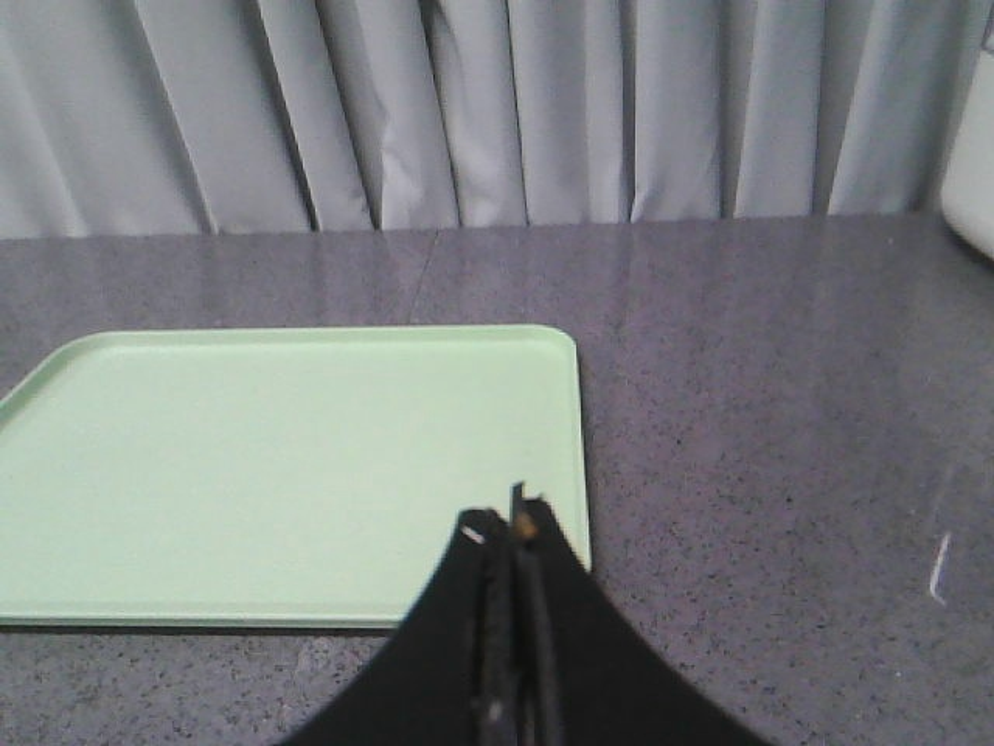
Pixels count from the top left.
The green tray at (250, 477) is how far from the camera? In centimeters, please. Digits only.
43.3

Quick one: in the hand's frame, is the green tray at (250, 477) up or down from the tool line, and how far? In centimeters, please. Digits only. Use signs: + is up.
-14.6

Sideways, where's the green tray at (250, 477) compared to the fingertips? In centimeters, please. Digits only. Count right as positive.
-14.1

